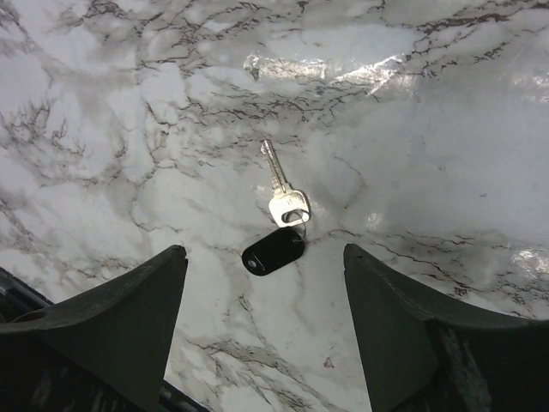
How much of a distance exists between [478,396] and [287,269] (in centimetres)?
16.0

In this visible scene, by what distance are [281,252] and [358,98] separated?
99mm

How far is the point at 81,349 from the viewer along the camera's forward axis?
7.1cm

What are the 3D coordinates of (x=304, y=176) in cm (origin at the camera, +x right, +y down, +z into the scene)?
(1.6, -1.8, 19.3)

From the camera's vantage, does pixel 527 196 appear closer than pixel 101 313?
No

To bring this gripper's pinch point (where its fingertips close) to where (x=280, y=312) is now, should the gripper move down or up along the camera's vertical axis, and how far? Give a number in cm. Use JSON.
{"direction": "down", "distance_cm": 5.0}

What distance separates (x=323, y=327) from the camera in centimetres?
21.0

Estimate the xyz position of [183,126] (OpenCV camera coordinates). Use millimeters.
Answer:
(-64, -55, 228)

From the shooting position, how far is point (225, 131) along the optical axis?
0.697 feet

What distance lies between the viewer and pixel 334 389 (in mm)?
218

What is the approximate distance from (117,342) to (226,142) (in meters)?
0.149

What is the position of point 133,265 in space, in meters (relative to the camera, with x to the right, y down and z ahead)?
(-0.126, 0.051, 0.295)

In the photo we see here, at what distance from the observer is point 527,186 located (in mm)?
142

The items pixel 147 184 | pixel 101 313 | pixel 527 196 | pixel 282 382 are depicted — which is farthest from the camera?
pixel 147 184

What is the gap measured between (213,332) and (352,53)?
0.217 meters

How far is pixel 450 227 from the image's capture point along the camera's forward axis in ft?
0.528

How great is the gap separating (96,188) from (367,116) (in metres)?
0.242

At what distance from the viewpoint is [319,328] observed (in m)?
0.212

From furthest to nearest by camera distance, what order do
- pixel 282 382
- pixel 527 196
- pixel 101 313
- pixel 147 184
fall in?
pixel 147 184, pixel 282 382, pixel 527 196, pixel 101 313

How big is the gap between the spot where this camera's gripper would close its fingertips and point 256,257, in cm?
7.1

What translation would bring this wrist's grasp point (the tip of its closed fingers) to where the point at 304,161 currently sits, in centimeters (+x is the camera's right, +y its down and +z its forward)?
(2.1, -4.6, 4.2)

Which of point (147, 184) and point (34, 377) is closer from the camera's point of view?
point (34, 377)

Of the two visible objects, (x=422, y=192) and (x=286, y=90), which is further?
(x=286, y=90)

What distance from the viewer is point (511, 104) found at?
0.138 metres

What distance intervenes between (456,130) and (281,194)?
98 mm

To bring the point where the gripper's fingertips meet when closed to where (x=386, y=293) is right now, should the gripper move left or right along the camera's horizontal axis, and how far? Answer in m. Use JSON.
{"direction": "right", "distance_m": 0.036}

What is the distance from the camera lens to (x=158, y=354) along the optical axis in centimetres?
11.4
